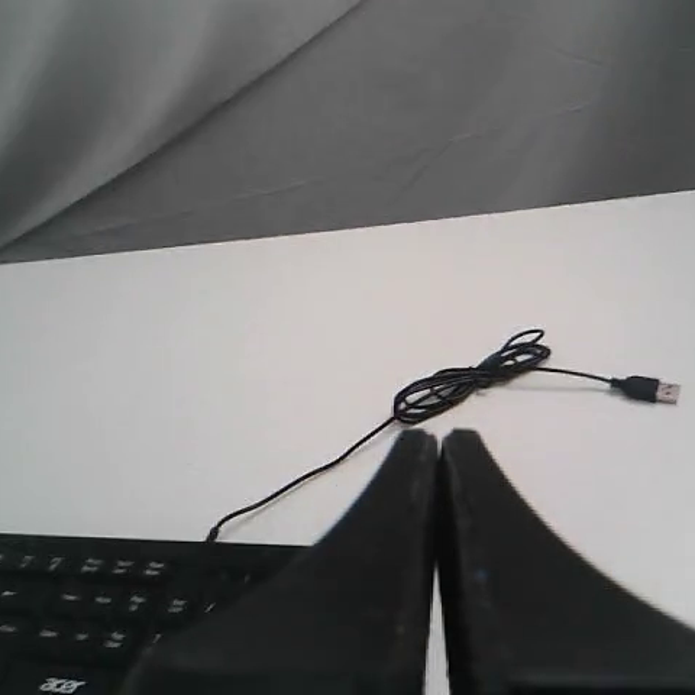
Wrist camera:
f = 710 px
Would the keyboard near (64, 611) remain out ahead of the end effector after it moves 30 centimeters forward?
No.
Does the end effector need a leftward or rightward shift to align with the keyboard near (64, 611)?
Left.
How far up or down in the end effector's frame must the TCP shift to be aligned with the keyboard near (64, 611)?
Down 19.3 centimeters.
